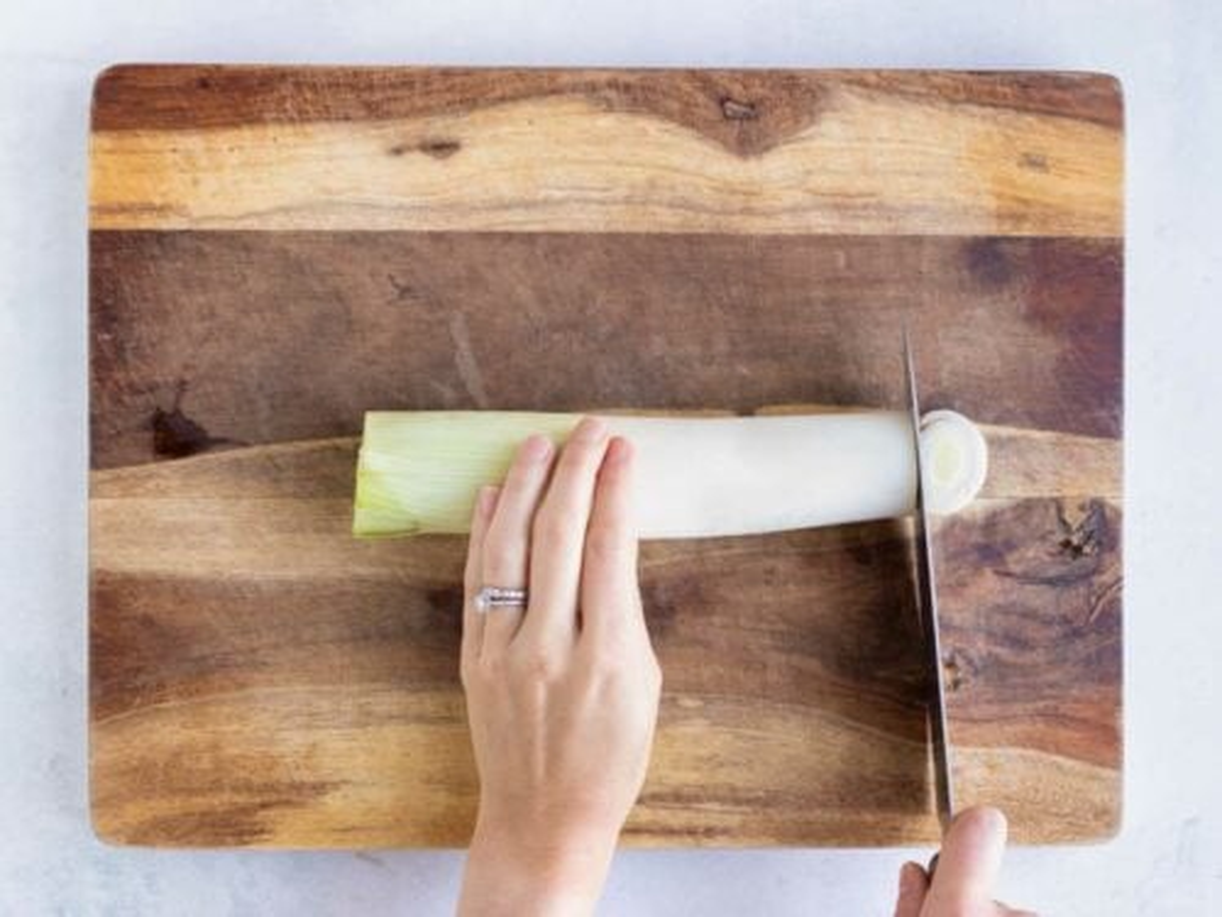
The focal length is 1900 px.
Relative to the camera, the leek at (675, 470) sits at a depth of 69.5 cm.
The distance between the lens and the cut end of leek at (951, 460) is 70.2 cm.
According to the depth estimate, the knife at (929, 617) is 69.7 cm from the camera.
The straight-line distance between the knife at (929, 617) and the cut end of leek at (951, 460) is 5.8 cm.
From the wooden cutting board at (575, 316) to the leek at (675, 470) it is 7.2 cm.
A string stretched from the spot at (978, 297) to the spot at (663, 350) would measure 12.1 cm.
